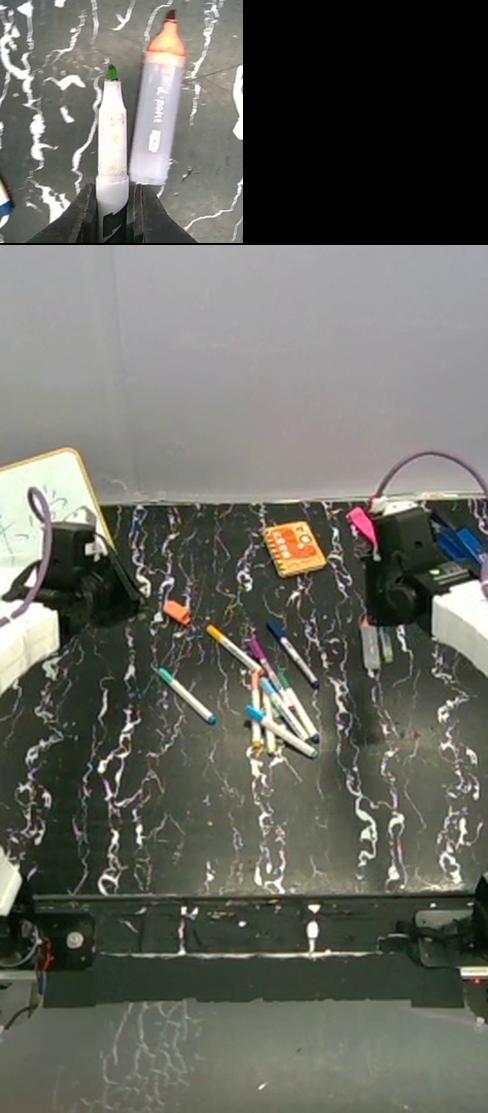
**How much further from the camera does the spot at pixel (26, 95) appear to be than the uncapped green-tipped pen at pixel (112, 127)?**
0.115 m.

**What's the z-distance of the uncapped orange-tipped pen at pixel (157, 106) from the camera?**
0.238 m.

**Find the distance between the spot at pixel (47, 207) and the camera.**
0.260 m.

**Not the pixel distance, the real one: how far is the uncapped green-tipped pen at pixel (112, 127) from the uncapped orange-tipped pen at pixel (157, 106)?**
0.103 m.

